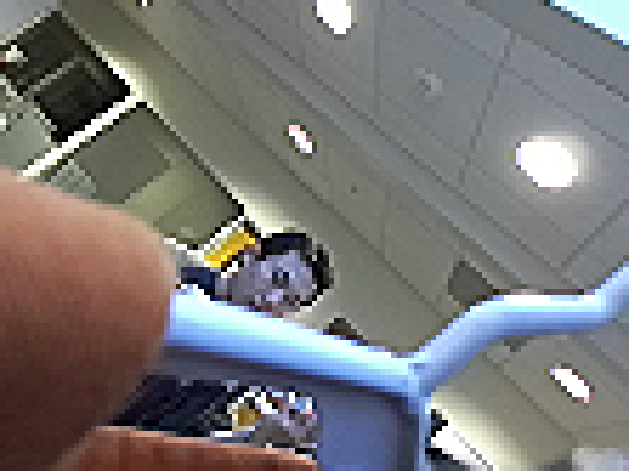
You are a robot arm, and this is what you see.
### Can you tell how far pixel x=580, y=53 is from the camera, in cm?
It's about 165.6cm away.

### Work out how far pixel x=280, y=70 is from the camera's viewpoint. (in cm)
Looks like 296.8cm.

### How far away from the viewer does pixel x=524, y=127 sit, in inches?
The depth is 79.2in.

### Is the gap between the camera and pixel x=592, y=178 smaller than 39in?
No

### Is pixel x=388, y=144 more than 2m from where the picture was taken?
Yes

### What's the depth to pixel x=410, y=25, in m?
That's 2.126m.

